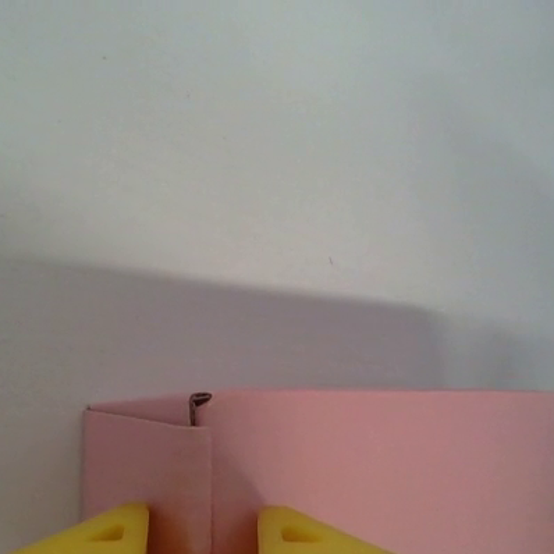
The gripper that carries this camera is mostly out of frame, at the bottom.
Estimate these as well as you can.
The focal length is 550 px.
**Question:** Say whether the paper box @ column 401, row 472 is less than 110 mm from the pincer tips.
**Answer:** yes

